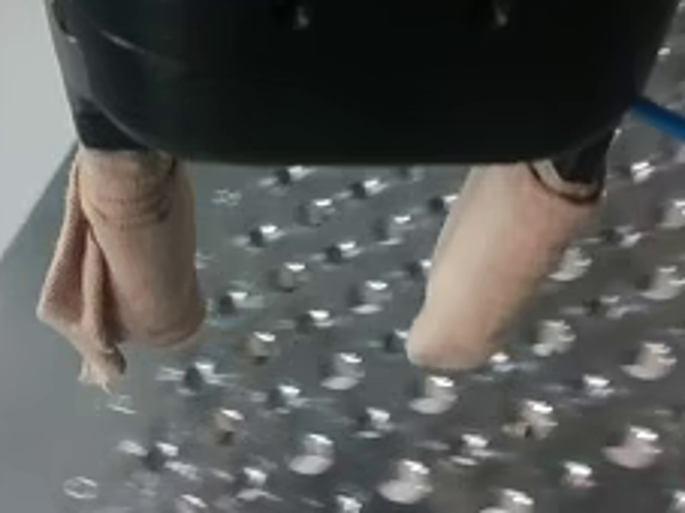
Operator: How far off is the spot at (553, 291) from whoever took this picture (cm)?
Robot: Around 21.0 cm
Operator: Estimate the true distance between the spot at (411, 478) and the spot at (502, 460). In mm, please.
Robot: Around 18 mm
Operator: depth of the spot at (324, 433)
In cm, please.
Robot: Around 19.3 cm
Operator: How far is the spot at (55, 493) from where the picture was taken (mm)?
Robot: Around 188 mm
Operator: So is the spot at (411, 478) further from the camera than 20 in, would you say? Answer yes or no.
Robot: No
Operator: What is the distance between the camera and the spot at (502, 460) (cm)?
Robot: Around 18.8 cm
